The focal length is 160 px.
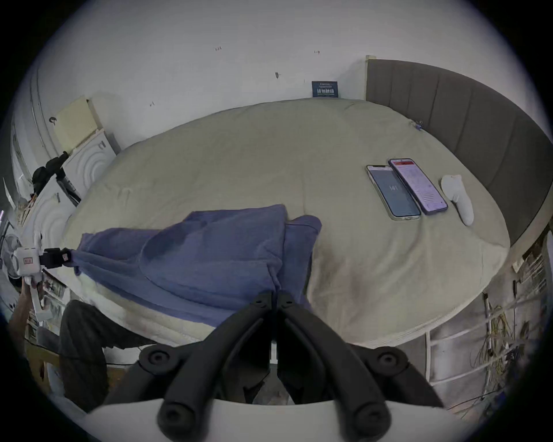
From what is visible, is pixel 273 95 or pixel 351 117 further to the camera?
pixel 273 95

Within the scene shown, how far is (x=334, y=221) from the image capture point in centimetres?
23.6

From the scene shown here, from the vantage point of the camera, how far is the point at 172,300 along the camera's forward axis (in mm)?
167

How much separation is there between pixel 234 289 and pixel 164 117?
1426 mm

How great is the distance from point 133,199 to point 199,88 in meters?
0.96

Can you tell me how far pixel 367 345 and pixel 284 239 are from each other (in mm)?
164

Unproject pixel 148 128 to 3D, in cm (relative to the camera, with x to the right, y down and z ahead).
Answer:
(-107.2, -78.0, 94.8)

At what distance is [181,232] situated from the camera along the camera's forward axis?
21.9 centimetres

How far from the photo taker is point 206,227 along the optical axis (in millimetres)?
225

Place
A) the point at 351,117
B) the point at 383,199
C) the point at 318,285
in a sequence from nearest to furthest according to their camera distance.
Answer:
the point at 318,285
the point at 383,199
the point at 351,117

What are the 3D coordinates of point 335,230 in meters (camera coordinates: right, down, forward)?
(0.085, 0.014, 0.225)

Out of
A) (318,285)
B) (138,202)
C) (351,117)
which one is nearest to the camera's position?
(318,285)

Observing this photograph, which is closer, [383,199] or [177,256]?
[177,256]

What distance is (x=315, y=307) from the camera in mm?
167

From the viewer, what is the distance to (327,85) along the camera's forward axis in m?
0.80

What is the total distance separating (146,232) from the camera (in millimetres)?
262

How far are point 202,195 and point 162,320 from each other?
24.1 cm

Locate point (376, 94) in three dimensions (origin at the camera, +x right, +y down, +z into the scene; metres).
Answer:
(0.562, -0.713, 0.617)

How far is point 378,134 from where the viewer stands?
15.10 inches

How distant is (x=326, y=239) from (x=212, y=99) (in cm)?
119.6

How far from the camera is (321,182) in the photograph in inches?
11.38

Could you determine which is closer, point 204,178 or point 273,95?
point 204,178

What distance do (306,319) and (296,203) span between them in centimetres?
21.1
